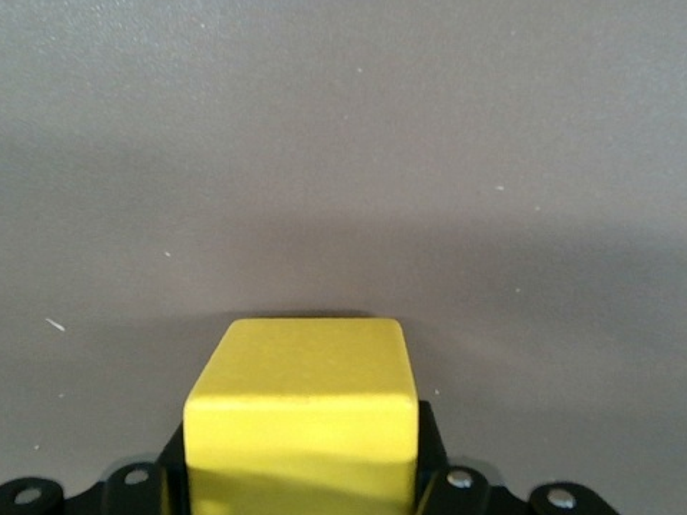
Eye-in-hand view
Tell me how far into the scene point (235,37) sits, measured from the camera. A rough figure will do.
15 cm.
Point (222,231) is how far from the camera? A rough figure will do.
17 cm.
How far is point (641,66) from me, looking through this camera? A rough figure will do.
15 cm.
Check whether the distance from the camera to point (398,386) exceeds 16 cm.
Nope.
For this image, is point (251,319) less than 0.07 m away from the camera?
Nope.
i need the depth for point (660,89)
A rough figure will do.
15 cm.
